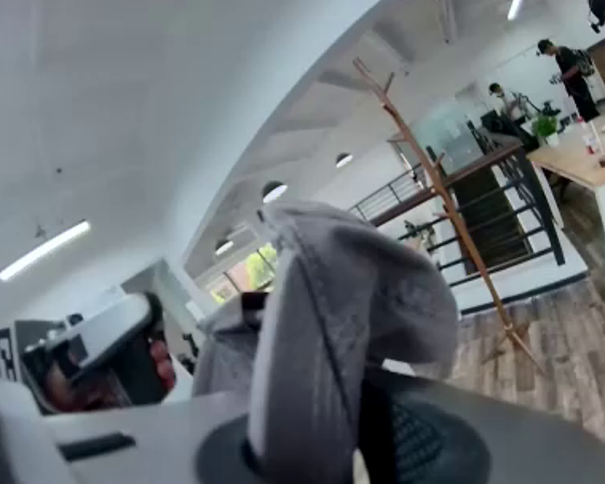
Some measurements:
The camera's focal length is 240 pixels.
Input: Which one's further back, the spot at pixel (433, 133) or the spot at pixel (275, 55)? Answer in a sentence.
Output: Depth comparison of the spot at pixel (433, 133) and the spot at pixel (275, 55): the farther is the spot at pixel (433, 133).
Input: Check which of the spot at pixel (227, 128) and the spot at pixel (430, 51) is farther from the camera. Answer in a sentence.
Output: Ranking the spot at pixel (227, 128) and the spot at pixel (430, 51) by depth, the farther comes out as the spot at pixel (430, 51).
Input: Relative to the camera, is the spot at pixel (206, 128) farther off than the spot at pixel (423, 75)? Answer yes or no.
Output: No
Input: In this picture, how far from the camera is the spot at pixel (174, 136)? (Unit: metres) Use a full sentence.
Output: The camera's distance to the spot at pixel (174, 136) comes out to 2.64 m.
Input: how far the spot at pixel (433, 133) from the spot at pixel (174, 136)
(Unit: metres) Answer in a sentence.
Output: Measured point to point, the spot at pixel (433, 133) and the spot at pixel (174, 136) are 6.86 m apart.
